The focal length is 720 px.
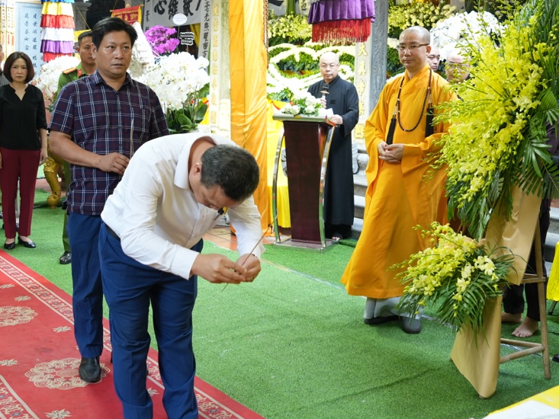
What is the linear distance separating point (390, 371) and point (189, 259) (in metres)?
1.50

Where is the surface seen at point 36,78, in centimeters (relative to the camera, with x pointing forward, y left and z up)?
(646, 223, 120)

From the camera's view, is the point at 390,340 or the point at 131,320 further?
the point at 390,340

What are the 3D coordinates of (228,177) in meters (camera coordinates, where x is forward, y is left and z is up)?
(1.78, 0.13, 0.08)

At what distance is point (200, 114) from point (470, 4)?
12.6 feet

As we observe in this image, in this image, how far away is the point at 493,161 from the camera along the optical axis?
273 centimetres

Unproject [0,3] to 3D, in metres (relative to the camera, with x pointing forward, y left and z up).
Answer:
(10.64, 4.26, 3.15)

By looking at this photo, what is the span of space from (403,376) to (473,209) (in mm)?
758

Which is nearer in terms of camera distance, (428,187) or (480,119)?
(480,119)

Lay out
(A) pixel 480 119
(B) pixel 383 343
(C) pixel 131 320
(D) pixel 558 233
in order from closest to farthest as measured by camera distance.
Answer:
(C) pixel 131 320 < (A) pixel 480 119 < (B) pixel 383 343 < (D) pixel 558 233

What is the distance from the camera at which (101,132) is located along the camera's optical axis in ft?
9.36

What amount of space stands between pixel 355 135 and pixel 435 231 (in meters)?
4.37

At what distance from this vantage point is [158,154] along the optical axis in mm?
1986

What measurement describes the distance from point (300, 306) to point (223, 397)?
1.21 meters

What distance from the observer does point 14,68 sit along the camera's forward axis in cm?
485

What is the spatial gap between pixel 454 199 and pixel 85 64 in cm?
237

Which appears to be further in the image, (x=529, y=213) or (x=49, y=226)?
(x=49, y=226)

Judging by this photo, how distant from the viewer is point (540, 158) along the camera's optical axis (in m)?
2.67

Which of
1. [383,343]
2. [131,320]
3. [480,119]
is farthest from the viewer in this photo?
[383,343]

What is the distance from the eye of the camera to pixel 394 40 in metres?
8.95

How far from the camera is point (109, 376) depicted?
3.01 meters

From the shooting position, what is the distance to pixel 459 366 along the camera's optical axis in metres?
3.12

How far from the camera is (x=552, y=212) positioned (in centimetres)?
524
